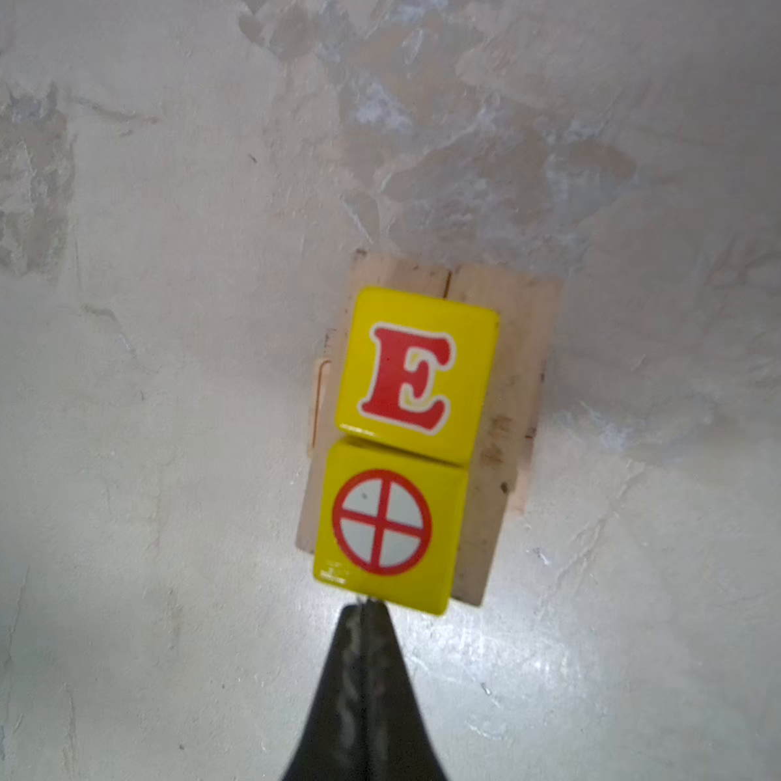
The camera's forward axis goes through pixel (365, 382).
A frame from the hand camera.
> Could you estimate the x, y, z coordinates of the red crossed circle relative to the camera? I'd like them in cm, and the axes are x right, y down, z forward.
[0.5, 1.8, 9.0]
